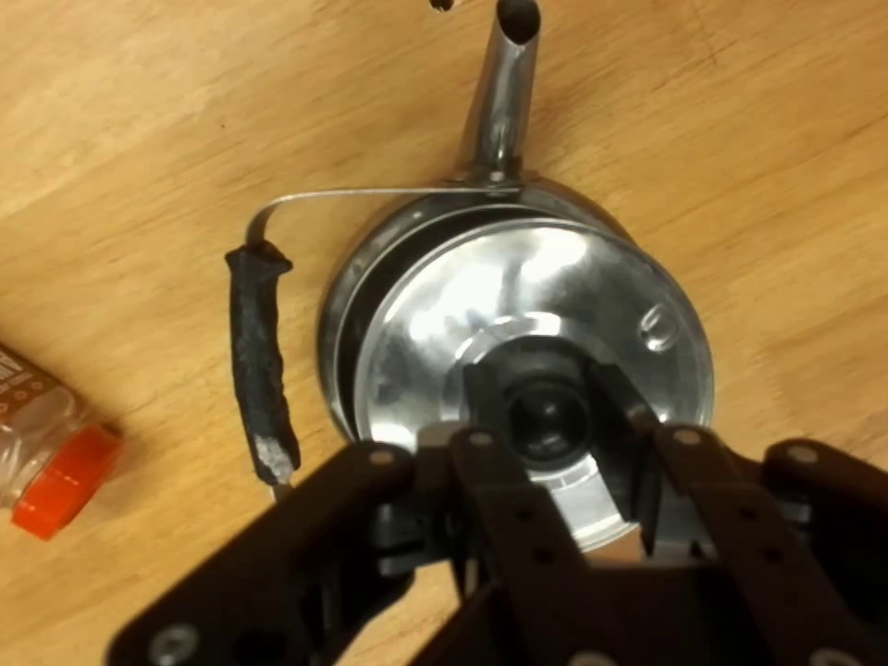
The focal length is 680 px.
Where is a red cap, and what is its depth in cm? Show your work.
Position in the image: (67, 483)
Edge pixels: (46, 465), (88, 499)
Apparent size = √((88 − 46)² + (499 − 465)²) = 54 px
Actual size ≈ 1.8 cm
Distance from the camera = focal length × actual size ÷ apparent size = 680 × 1.8 ÷ 54 = 22.7 cm
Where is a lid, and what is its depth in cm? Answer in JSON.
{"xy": [474, 287], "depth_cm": 16.8}
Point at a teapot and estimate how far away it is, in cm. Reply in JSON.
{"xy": [337, 342], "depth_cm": 19.0}
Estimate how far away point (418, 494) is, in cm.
11.7
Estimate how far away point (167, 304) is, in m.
0.26
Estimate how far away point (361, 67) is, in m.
0.24
